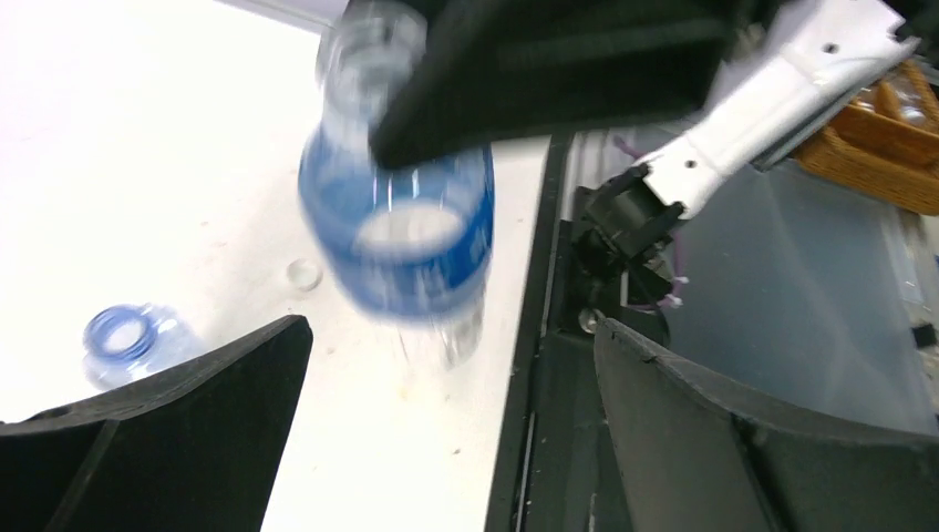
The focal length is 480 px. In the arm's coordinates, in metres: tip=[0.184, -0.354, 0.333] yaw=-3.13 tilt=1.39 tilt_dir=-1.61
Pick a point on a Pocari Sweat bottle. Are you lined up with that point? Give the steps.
Pocari Sweat bottle: pixel (402, 221)
Going straight down, the gripper lands at: (377, 458)
Offset right in the image ≈ -0.019 m, ignoring height (the point only appears right of the landing spot because of the viewpoint)
Offset up in the image ≈ 0.019 m
Image right, in the arm's axes = (cos(yaw), sin(yaw)) = (cos(-3.13), sin(-3.13)) = (-1.000, -0.012)
Image up, in the arm's axes = (-sin(yaw), cos(yaw)) = (0.012, -1.000)
Move = offset right · image right + offset up · image up = -0.019 · (-1.000, -0.012) + 0.019 · (0.012, -1.000) = (0.019, -0.019) m
New position = tip + move = (0.184, -0.354) + (0.019, -0.019) = (0.203, -0.373) m
Length of the move = √(0.019² + (-0.019)²) = 0.027 m
Lined up (within 0.02 m)? 0.027 ≥ 0.02, so no
